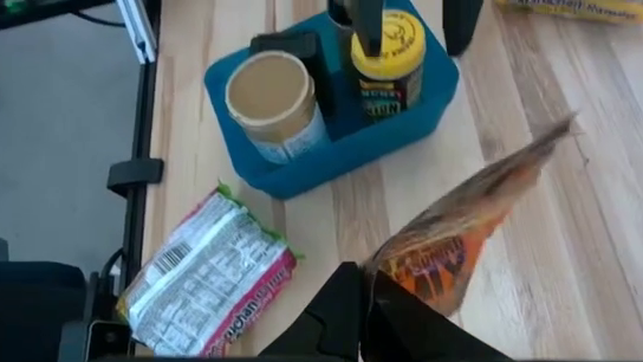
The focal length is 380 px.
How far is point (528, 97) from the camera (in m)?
0.34
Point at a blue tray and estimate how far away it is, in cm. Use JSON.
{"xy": [364, 140], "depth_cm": 29.9}
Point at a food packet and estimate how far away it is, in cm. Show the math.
Location: (201, 291)
Edge pixels: (149, 345), (260, 226)
Size in pixels = sqrt((260 - 149)**2 + (345 - 226)**2) = 163 px
True size ~ 12.1 cm
Depth = focal length * true size / size in pixels = 380 * 12.1 / 163 = 28.2 cm
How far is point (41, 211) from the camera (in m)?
1.46
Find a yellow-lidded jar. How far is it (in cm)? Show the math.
Location: (390, 72)
Edge pixels: (354, 64), (422, 64)
Size in pixels = 422 - 354 = 68 px
True size ~ 4.6 cm
Depth = focal length * true size / size in pixels = 380 * 4.6 / 68 = 25.7 cm
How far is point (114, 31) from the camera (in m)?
1.72
